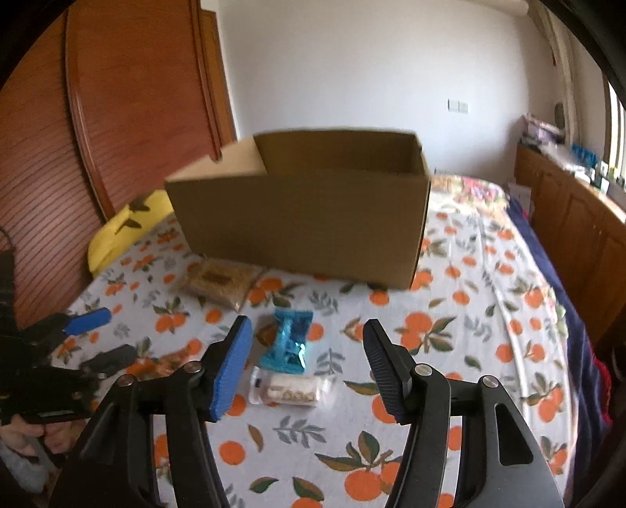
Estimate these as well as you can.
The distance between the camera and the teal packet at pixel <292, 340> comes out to 199 millimetres.
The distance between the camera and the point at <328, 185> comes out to 192 millimetres.
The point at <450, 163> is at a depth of 1638 millimetres.
